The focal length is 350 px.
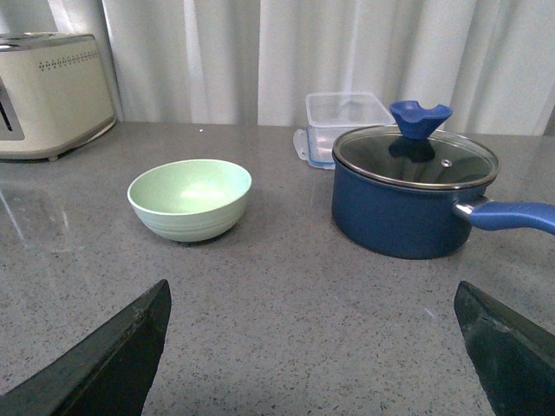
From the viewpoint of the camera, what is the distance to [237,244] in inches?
14.88

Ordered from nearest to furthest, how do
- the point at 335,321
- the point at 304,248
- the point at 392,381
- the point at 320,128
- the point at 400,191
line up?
1. the point at 392,381
2. the point at 335,321
3. the point at 400,191
4. the point at 304,248
5. the point at 320,128

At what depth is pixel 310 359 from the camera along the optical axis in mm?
255

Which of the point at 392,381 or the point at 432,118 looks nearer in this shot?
the point at 392,381

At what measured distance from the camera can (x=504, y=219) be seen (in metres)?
0.28

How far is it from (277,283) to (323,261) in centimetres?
5.7

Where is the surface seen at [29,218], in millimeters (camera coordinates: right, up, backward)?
(-309, -8, -426)

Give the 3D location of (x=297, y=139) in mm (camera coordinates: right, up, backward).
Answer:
(36, 136, -652)

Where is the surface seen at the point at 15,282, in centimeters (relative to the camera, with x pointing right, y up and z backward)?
(-25.1, -6.8, -32.7)

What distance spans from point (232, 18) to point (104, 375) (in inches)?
28.04

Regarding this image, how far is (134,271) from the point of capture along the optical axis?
0.34 m

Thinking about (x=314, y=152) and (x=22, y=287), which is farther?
(x=314, y=152)

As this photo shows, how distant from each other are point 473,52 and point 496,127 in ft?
0.53

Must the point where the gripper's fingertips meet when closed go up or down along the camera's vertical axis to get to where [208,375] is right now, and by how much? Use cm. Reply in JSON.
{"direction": "down", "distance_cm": 9.4}

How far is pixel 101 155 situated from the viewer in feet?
1.97

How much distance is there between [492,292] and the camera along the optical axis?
0.31 metres

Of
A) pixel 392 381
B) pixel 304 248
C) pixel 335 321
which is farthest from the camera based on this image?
pixel 304 248

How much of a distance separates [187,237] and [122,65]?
0.54m

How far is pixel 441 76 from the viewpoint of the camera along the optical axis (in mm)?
655

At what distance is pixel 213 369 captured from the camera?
24.8cm

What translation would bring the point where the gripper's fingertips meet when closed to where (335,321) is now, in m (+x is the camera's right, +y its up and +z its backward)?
(0.039, -0.068, -0.184)

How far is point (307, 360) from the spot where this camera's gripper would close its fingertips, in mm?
177

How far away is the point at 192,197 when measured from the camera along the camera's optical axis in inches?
17.21

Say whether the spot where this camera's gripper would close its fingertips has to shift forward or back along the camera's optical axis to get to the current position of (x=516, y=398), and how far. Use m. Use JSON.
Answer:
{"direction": "back", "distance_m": 0.022}

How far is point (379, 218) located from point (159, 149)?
0.44m

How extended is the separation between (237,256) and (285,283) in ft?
0.21

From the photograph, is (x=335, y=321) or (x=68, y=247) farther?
(x=68, y=247)
